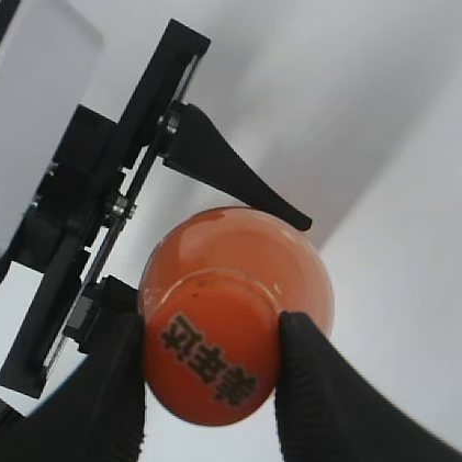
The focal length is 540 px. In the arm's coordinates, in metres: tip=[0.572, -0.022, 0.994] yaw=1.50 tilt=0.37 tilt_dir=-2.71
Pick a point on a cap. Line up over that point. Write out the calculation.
Cap: at (210, 361)
Where the gripper would land: (213, 356)
Error right in the picture ≈ 0.001 m
Error up in the picture ≈ 0.002 m
Picture right, in the arm's axes = (cos(yaw), sin(yaw)) = (cos(1.50), sin(1.50)) = (0.071, 0.997)
Picture up, in the arm's axes = (-sin(yaw), cos(yaw)) = (-0.997, 0.071)
Move = error right · picture right + error up · picture up = 0.001 · (0.071, 0.997) + 0.002 · (-0.997, 0.071) = (-0.002, 0.001) m
Goal = tip + move = (0.572, -0.022) + (-0.002, 0.001) = (0.570, -0.021) m
Length of the move = √((-0.002)² + 0.001²) = 0.002 m
Lined up already (within 0.02 m)? 0.002 < 0.02, so yes
